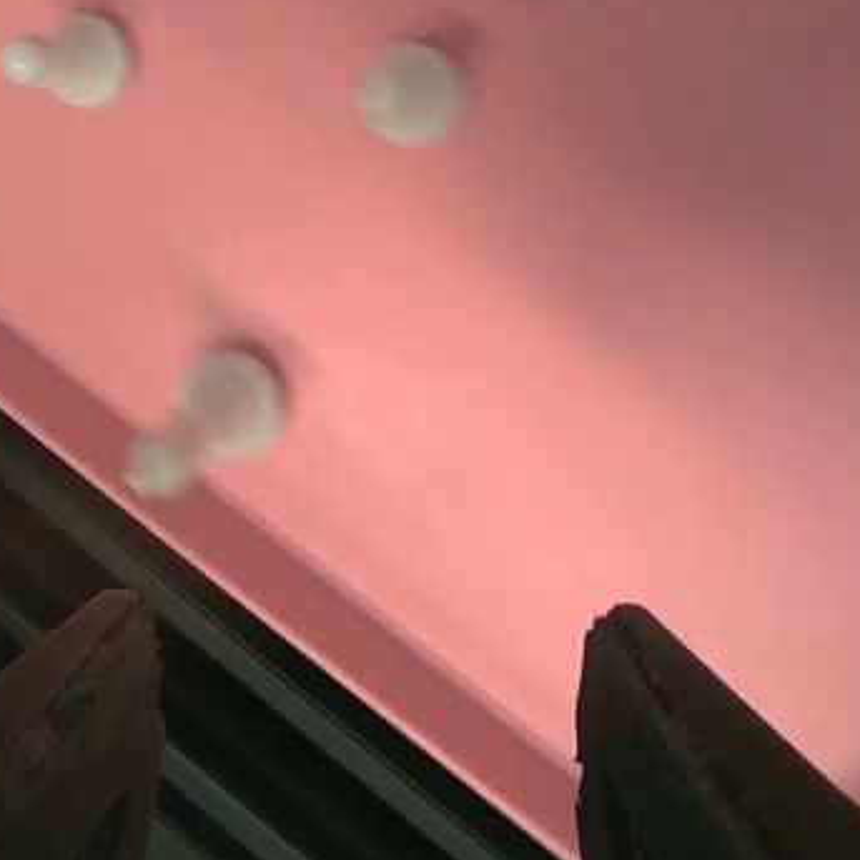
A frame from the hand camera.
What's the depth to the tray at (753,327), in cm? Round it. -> 15 centimeters.
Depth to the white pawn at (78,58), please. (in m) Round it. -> The camera is 0.17 meters from the white pawn at (78,58).
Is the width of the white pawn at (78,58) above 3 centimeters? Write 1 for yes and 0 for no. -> 0
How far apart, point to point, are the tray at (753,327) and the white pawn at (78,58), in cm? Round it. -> Roughly 12 centimeters.
